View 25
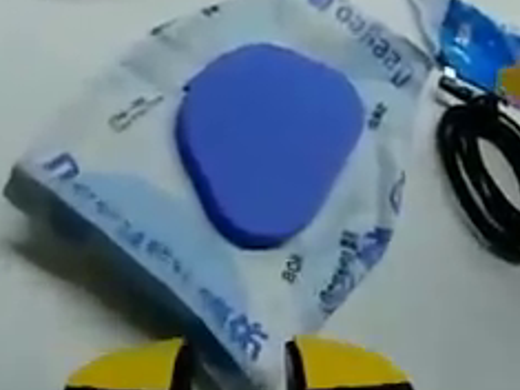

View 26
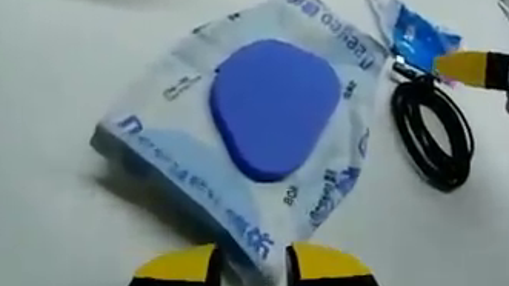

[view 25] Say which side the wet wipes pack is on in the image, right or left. left
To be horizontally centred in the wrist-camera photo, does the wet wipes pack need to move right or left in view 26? right
